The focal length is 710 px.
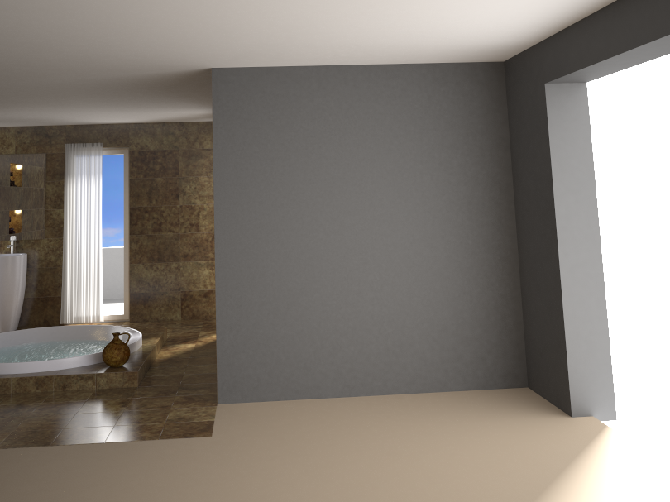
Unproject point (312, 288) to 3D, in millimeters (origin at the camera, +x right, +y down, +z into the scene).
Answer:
(-173, 267, 5561)

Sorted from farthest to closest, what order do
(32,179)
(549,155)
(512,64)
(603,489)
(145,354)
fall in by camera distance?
(32,179)
(145,354)
(512,64)
(549,155)
(603,489)

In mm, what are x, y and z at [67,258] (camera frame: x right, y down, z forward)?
(-3350, 96, 9023)

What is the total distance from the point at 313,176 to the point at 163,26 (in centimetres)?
188

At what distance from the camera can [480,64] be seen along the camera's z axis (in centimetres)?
559

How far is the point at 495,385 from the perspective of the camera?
577cm

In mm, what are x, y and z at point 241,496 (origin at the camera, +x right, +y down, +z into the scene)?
(-478, 1205, 3912)

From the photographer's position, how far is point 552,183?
195 inches

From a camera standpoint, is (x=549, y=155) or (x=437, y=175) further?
(x=437, y=175)

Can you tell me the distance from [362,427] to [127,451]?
1.47 meters

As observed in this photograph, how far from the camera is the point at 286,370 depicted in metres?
5.58

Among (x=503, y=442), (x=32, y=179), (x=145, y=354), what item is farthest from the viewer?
(x=32, y=179)

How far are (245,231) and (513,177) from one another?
212cm

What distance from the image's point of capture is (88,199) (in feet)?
29.5

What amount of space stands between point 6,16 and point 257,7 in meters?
1.36

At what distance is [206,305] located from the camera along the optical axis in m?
9.28

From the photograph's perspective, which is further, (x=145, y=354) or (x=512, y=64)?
(x=145, y=354)

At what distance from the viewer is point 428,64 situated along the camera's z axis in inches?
218

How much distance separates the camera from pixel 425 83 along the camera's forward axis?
18.2 feet

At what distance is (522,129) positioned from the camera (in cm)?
538

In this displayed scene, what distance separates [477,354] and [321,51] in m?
2.58

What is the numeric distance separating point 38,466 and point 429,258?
9.79ft

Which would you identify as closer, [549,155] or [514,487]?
[514,487]
